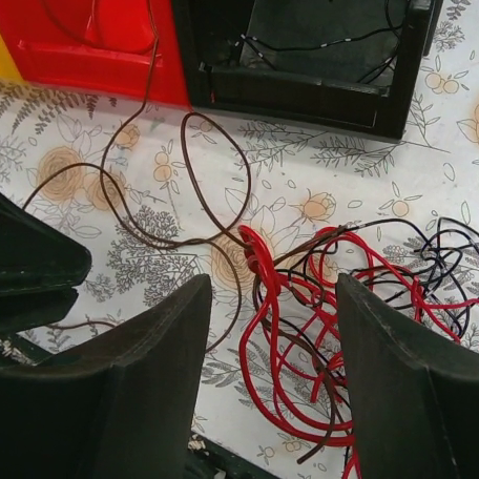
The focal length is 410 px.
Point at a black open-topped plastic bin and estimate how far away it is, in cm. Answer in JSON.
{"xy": [242, 24], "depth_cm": 25.3}
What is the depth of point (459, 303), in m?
0.221
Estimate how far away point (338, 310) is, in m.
0.142
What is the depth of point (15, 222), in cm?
12.9
